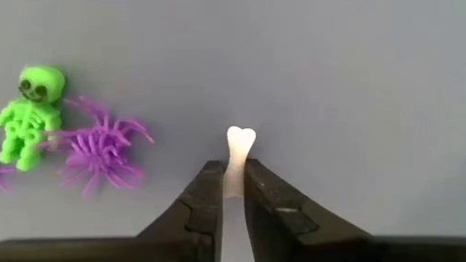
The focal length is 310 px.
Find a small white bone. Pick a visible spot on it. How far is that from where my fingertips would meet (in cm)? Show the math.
Where the fingertips would meet: at (236, 175), depth ≈ 10.9 cm
Small white bone: at (239, 136), depth ≈ 10.5 cm
Ahead = object depth - fingertip depth = 10.5 - 10.9 = -0.4 cm
Right of the fingertips ≈ 0.1 cm
Down from the fingertips ≈ -1.4 cm
Total distance = √(ahead² + right² + down²) = √((-0.4)² + 0.1² + (-1.4)²) = 1.5 cm
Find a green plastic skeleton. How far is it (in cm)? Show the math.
Position in the image: (29, 118)
Edges: (3, 163), (58, 71)
Size in pixels = √((58 - 3)² + (163 - 71)²) = 107 px
Physical size ≈ 3.5 cm
Distance = focal length × physical size / size in pixels = 310 × 3.5 / 107 = 10.1 cm
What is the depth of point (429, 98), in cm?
10.4
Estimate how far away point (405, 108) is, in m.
0.105
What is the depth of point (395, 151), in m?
0.108
